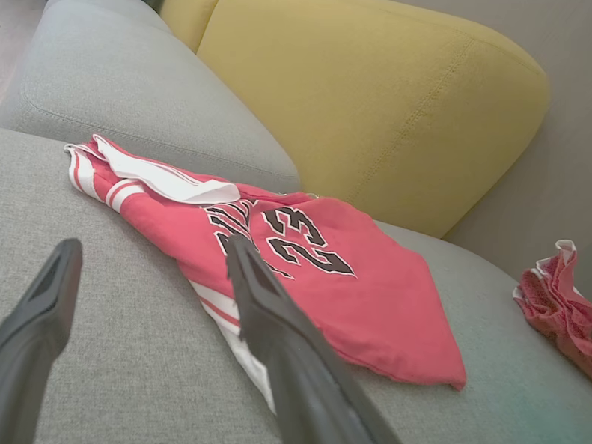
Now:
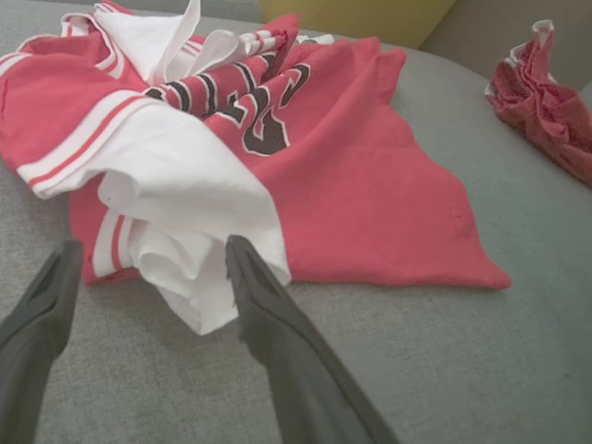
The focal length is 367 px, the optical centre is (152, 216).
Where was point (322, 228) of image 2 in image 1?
hidden
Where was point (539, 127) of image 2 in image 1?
[570, 342]
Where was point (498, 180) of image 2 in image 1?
[535, 394]
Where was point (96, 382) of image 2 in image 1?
out of view
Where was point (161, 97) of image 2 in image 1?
hidden
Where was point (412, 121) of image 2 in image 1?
[450, 322]
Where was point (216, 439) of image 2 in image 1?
out of view
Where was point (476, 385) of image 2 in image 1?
out of view
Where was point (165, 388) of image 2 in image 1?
out of view
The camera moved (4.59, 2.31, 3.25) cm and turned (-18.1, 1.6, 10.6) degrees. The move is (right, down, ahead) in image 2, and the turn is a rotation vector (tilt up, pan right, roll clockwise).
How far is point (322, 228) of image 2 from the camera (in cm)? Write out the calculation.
Match in image 1: hidden, so can't triangulate
Depth ≈ 20.6 cm
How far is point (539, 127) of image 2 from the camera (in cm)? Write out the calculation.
Match in image 1: (570, 342)
Lens distortion: too large to triangulate
Depth ≈ 34.9 cm
